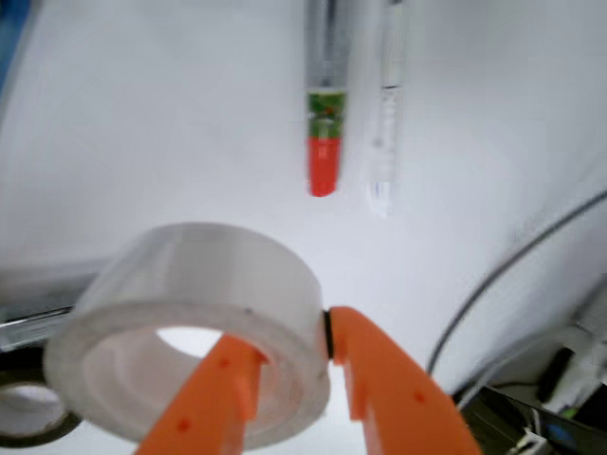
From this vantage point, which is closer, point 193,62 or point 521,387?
point 193,62

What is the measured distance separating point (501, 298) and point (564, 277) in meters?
0.12

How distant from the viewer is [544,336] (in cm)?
48.1

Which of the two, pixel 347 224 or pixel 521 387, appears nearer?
pixel 347 224

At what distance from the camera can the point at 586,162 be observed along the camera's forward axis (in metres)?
0.32

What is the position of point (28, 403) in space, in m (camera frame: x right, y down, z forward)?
(-0.172, 0.102, 0.191)

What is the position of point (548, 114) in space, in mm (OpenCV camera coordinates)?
(191, -97, 264)

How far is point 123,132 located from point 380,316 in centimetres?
24.4

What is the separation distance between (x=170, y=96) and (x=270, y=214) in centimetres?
8.4

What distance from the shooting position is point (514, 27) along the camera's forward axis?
21.1 centimetres

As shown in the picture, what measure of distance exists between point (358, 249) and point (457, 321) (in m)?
0.18

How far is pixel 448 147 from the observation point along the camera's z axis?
0.782ft

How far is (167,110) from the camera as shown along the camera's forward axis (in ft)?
0.51

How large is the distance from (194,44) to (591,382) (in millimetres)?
946

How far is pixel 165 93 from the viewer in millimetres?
153

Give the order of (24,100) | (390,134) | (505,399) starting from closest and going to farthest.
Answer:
1. (24,100)
2. (390,134)
3. (505,399)

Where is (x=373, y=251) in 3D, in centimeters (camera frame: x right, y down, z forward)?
(4.7, 1.5, 25.7)

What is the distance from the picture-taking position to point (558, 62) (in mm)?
240

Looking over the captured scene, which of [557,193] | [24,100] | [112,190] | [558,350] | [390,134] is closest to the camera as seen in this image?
[24,100]

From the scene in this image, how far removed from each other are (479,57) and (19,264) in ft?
0.95

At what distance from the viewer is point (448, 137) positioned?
234mm

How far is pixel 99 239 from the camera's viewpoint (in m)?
0.17

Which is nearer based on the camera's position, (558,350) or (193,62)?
(193,62)
